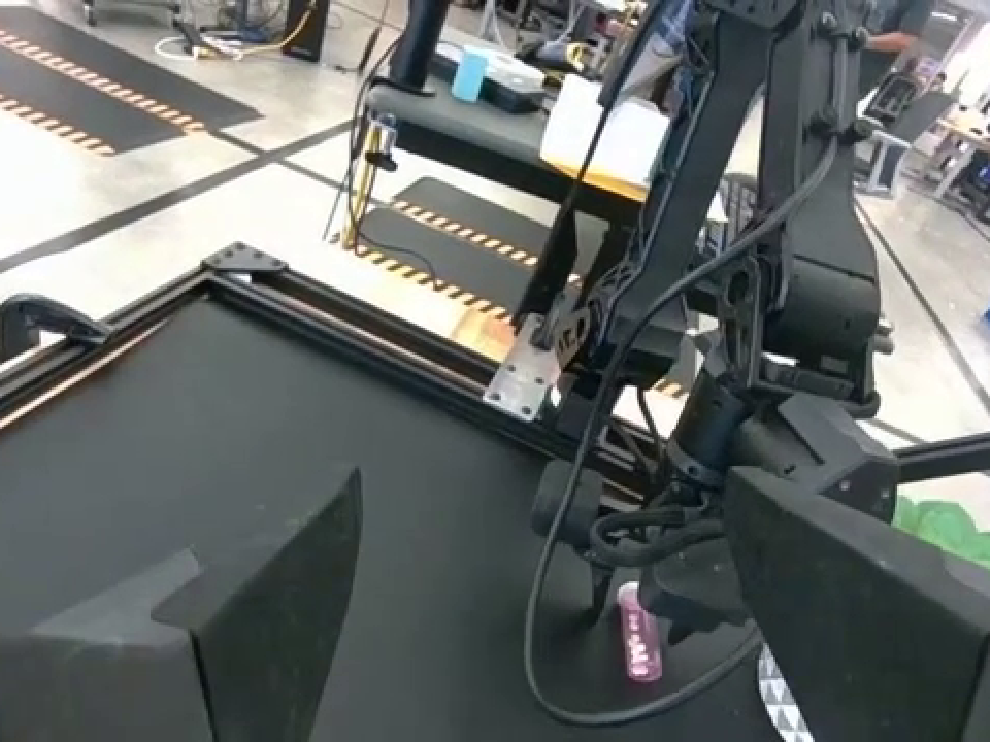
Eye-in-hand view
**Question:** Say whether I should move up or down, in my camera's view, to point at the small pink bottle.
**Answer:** Down.

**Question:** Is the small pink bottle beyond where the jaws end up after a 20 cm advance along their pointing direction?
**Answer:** yes

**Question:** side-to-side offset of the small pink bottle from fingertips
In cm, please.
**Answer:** Probably 10 cm right.

